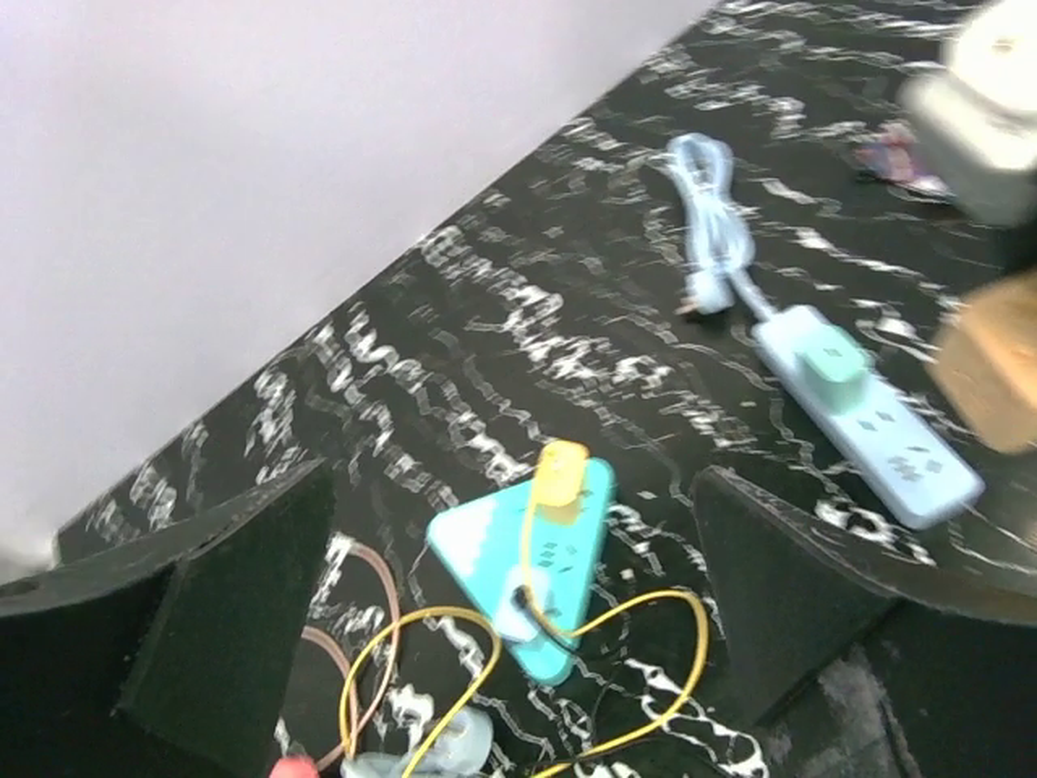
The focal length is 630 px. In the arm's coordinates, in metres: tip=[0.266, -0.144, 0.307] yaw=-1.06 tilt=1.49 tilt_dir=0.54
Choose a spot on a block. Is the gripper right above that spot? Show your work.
Block: at (519, 649)
Spot straight below the gripper: (682, 700)
Error right in the image ~ -0.091 m
Error up in the image ~ 0.029 m
Image right, in the arm's axes = (cos(yaw), sin(yaw)) = (cos(-1.06), sin(-1.06)) = (0.489, -0.872)
Image up, in the arm's axes = (-sin(yaw), cos(yaw)) = (0.872, 0.489)
Move = error right * image right + error up * image up = -0.091 * (0.489, -0.872) + 0.029 * (0.872, 0.489) = (-0.019, 0.094) m
Target = tip + move = (0.266, -0.144) + (-0.019, 0.094) = (0.247, -0.050) m
Length of the move = sqrt((-0.019)**2 + 0.094**2) = 0.096 m
Lined up (within 0.02 m)? 0.096 >= 0.02, so no
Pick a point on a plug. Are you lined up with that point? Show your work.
Plug: at (561, 475)
Spot straight below the gripper: (682, 700)
Error right in the image ~ -0.049 m
Error up in the image ~ 0.121 m
Image right, in the arm's axes = (cos(yaw), sin(yaw)) = (cos(-1.06), sin(-1.06)) = (0.489, -0.872)
Image up, in the arm's axes = (-sin(yaw), cos(yaw)) = (0.872, 0.489)
Move = error right * image right + error up * image up = -0.049 * (0.489, -0.872) + 0.121 * (0.872, 0.489) = (0.082, 0.102) m
Target = tip + move = (0.266, -0.144) + (0.082, 0.102) = (0.348, -0.042) m
Length of the move = sqrt(0.082**2 + 0.102**2) = 0.131 m
Lined up (within 0.02 m)? 0.131 >= 0.02, so no
